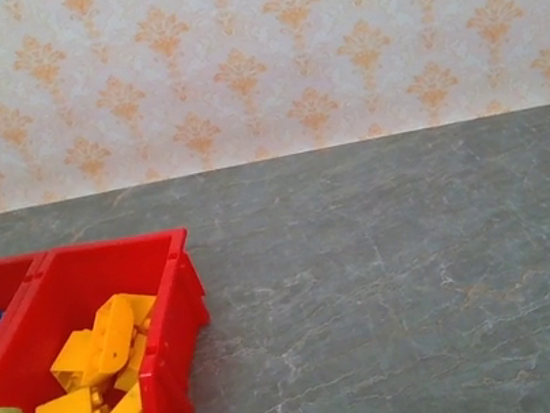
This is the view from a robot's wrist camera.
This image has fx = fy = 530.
<question>Find the distance between the point at (339, 405) and the camera. (in cm) Roughly is fine. Write numbers in words.</question>
<answer>Thirty-six centimetres</answer>
<question>is the point at (200, 206) further away than 110 centimetres from cam
True or false?</question>
<answer>False</answer>
<question>Let me know how far beyond the point at (293, 320) the point at (421, 98) sits along the viewing direction. (in cm) Roughly is fine. Write numbers in words.</question>
<answer>Twenty centimetres</answer>
<question>What's the depth to the point at (223, 213), in cm? Roughly is fine. Write numbers in words.</question>
<answer>Fifty-seven centimetres</answer>
<question>In this picture, how far from the camera is the point at (362, 7), in cm? Roughly is fine. Write numbers in words.</question>
<answer>Fifty-seven centimetres</answer>
<question>What's the distance from my viewpoint to the point at (48, 235), in cm? Roughly is fine. Write numbers in words.</question>
<answer>Sixty-two centimetres</answer>
